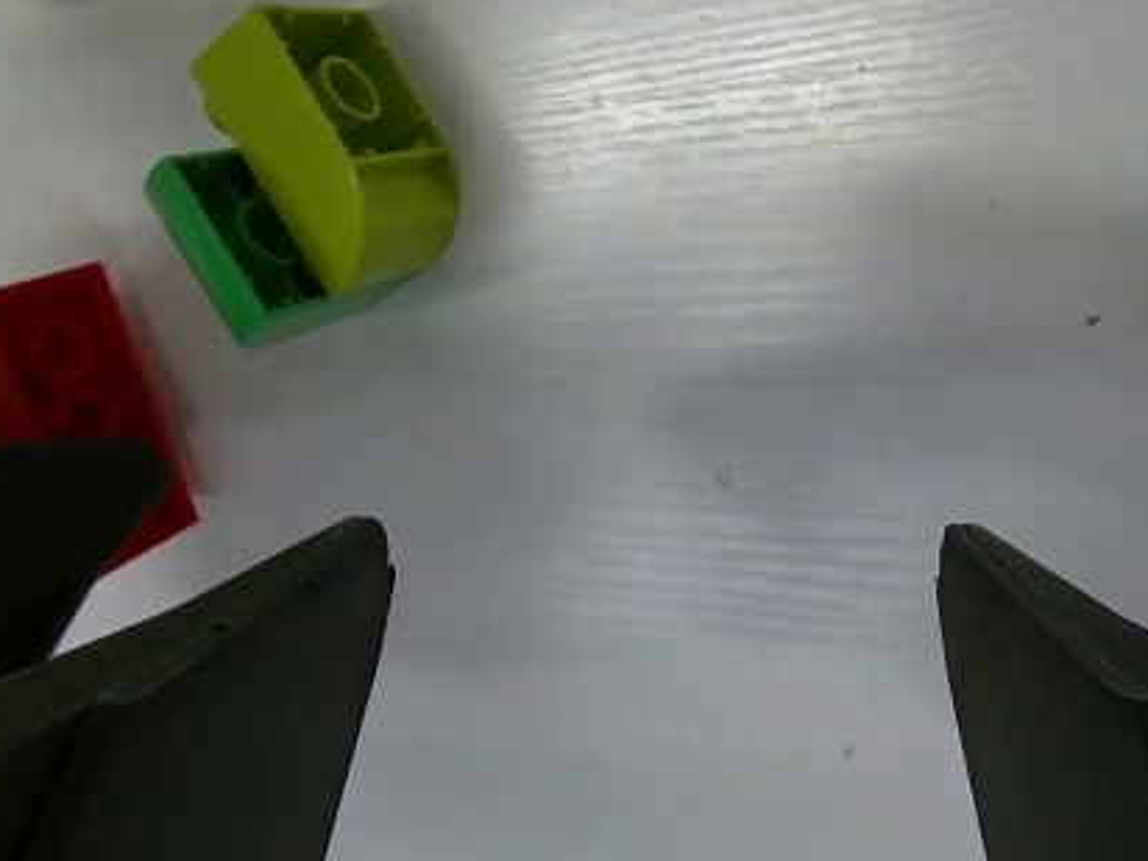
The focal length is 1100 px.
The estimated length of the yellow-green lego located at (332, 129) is 2.1 inches.
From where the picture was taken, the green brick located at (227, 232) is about 7.4 inches away.
